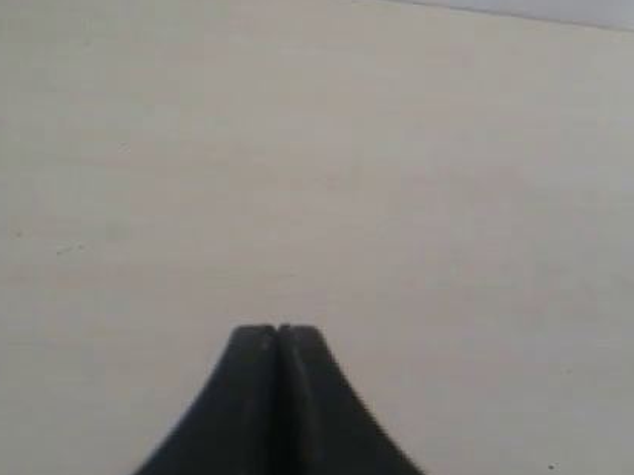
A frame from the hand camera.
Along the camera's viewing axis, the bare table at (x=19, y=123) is 0.43 metres out.
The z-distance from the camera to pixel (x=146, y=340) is 0.34 metres.
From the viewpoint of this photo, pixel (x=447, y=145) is 0.51 metres away.
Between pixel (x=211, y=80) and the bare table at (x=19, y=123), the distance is 0.14 metres.
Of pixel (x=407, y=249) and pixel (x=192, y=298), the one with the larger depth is pixel (x=407, y=249).
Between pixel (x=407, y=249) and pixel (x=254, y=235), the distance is 0.09 metres.
